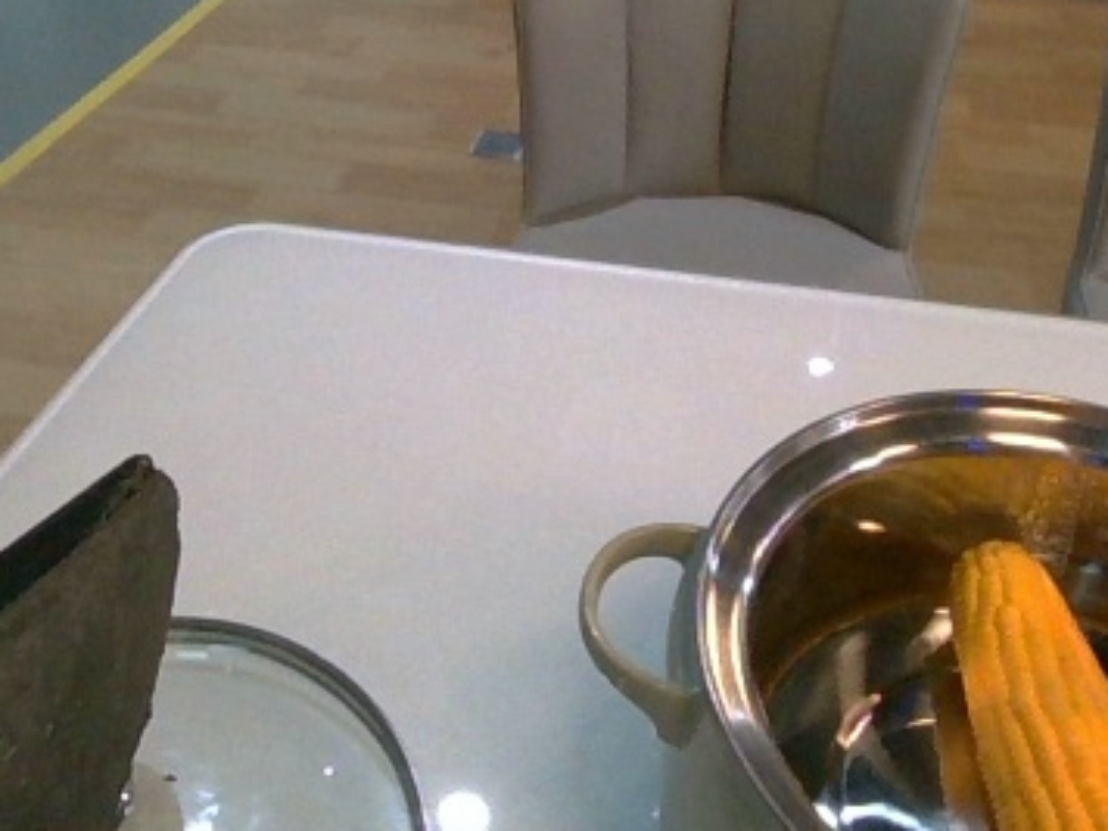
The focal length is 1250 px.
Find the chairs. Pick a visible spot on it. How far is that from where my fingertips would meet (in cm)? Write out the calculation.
Where the fingertips would meet: at (675, 517), depth: about 10.2 cm
Chairs: at (742, 17), depth: about 142.5 cm
Ahead = object depth - fingertip depth = 142.5 - 10.2 = 132.3 cm
Right of the fingertips: about 19.2 cm
Down from the fingertips: about -29.4 cm
Straight-line distance = sqrt(ahead^2 + right^2 + down^2) = sqrt(132.3^2 + 19.2^2 + (-29.4)^2) = 136.9 cm
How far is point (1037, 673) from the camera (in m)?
0.411
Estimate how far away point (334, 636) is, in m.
0.551
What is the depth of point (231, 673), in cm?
52.4
